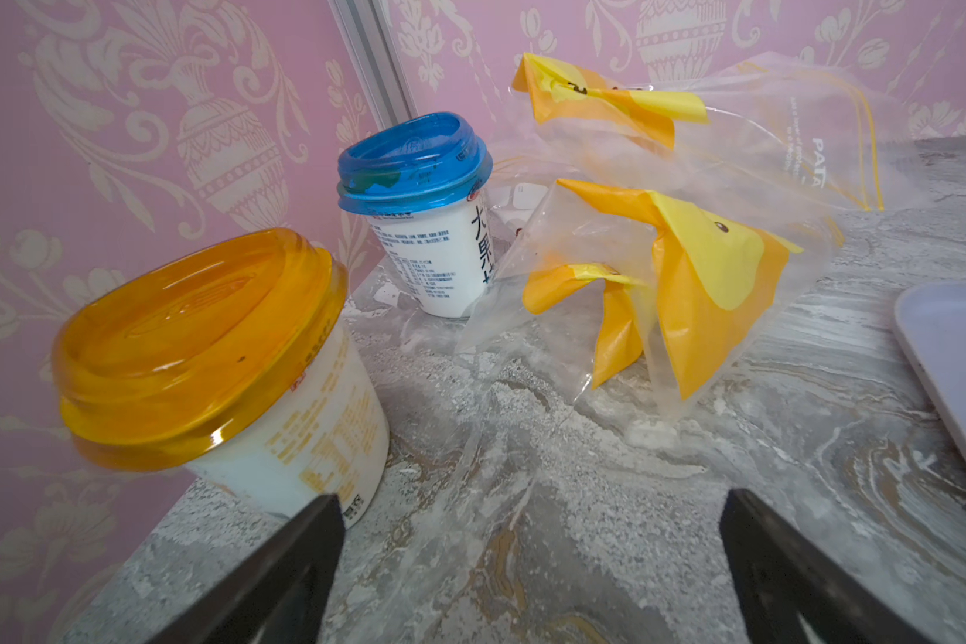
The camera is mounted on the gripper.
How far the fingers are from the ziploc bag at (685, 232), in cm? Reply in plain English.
The ziploc bag at (685, 232) lies roughly 11.5 centimetres from the fingertips.
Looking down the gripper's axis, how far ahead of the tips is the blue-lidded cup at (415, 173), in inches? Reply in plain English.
The axial distance from the jaws to the blue-lidded cup at (415, 173) is 6.2 inches.
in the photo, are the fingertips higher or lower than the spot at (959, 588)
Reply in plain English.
The fingertips are higher in the photo.
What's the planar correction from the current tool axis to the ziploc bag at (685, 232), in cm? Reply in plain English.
To line the gripper up with the ziploc bag at (685, 232) in its own frame, it should move 6.2 centimetres to the right and 3.4 centimetres up.
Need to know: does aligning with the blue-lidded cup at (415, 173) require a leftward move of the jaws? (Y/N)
Y
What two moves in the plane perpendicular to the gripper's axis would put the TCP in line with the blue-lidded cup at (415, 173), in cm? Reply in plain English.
The sideways and vertical offset from the gripper's axis to the blue-lidded cup at (415, 173) is 6.5 centimetres to the left and 4.2 centimetres up.
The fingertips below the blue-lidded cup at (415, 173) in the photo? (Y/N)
Y.
